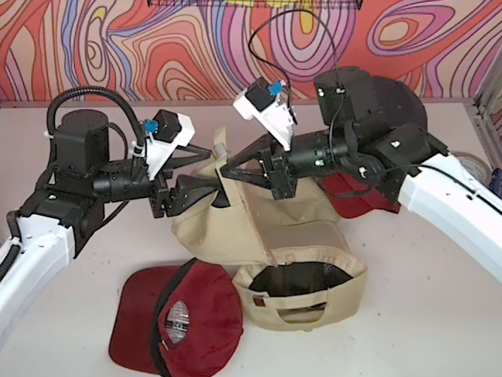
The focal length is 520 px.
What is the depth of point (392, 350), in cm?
87.1
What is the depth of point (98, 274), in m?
0.96
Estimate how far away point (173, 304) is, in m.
0.88
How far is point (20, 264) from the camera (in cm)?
52.1
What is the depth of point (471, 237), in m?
0.51
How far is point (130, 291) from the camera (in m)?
0.91
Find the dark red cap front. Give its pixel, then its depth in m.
(184, 322), 0.890 m
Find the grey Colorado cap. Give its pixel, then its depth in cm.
(375, 102), 60.7 cm
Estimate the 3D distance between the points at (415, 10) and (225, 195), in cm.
64.4
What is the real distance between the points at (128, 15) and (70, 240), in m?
0.64
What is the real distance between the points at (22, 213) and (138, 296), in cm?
37.2
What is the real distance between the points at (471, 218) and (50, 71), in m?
0.97
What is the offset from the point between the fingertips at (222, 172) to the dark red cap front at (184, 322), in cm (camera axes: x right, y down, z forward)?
-6.2, 26.4, 17.1
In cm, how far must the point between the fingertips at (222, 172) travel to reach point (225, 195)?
3.4
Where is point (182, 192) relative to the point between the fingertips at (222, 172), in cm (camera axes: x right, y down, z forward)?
-5.2, 2.5, -4.5
